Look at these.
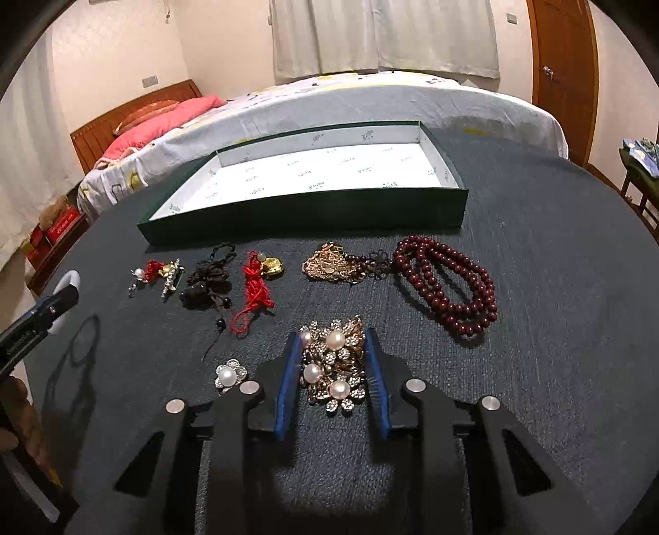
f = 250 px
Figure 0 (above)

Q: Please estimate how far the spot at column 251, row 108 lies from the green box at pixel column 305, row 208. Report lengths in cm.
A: 55.7 cm
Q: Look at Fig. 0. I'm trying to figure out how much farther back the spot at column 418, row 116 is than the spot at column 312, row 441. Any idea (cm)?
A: 35.5 cm
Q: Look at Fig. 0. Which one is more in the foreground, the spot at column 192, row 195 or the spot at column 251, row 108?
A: the spot at column 192, row 195
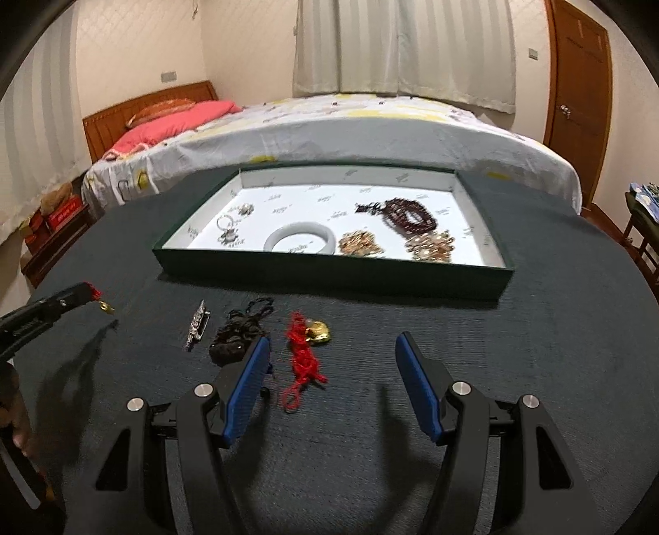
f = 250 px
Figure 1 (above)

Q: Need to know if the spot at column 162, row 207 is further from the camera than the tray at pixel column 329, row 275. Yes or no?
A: yes
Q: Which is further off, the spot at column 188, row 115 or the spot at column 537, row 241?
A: the spot at column 188, row 115
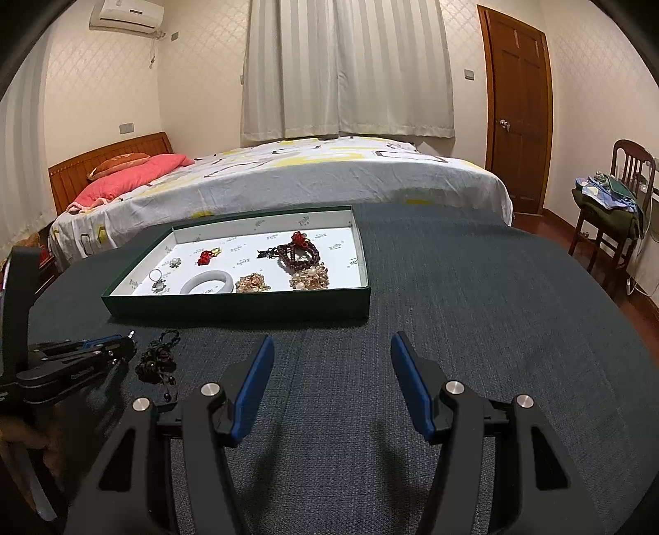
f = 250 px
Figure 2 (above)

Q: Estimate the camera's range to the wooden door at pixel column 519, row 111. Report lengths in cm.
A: 139.6 cm
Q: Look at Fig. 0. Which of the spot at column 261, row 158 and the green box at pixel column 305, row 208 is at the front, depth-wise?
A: the green box at pixel column 305, row 208
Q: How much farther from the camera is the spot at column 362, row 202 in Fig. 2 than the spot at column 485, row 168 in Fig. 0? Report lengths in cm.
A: 34.1 cm
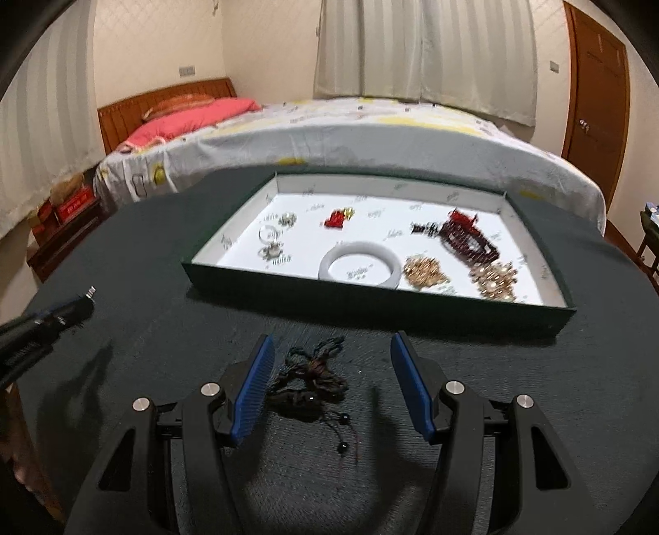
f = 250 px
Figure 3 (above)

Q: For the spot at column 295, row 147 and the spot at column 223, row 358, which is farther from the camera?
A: the spot at column 295, row 147
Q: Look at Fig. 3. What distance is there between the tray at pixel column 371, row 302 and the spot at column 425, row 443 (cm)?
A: 9.7 cm
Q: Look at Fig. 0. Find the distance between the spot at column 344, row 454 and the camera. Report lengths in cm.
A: 9.2 cm
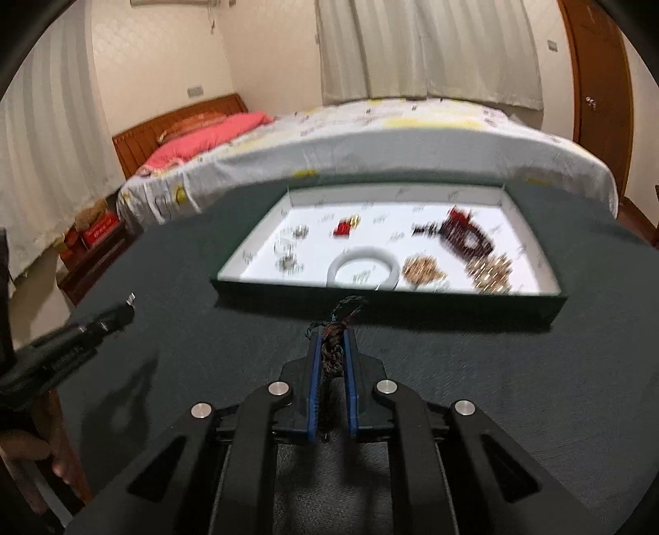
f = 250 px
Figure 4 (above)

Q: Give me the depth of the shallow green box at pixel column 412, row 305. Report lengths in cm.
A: 18.1 cm
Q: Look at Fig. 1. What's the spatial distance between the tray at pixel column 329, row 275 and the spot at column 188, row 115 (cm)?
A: 153.0 cm
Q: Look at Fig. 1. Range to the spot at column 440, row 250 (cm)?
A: 21.0 cm
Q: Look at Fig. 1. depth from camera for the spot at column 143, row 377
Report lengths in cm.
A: 14.4 cm
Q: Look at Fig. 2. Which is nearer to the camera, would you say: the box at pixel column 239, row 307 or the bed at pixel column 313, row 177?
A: the box
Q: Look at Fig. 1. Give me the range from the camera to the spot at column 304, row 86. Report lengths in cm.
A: 152.6 cm
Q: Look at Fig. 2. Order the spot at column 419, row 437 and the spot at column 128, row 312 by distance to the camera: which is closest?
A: the spot at column 419, row 437
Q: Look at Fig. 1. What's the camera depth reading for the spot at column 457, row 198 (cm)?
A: 29.2 cm
